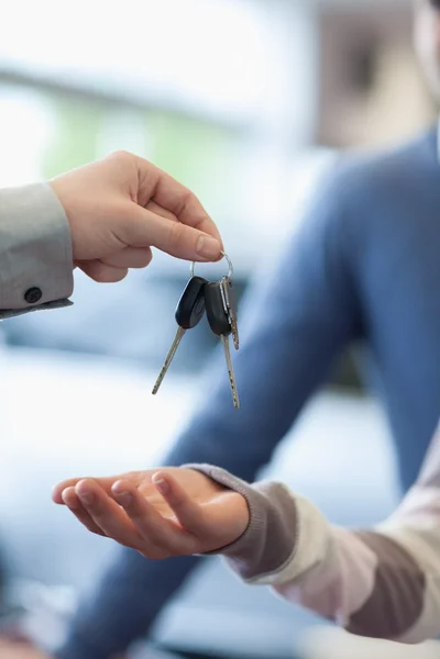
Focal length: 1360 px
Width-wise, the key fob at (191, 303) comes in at 0.016 meters.
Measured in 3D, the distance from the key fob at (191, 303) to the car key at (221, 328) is 0.024 meters.
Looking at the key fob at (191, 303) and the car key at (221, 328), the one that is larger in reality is the car key.
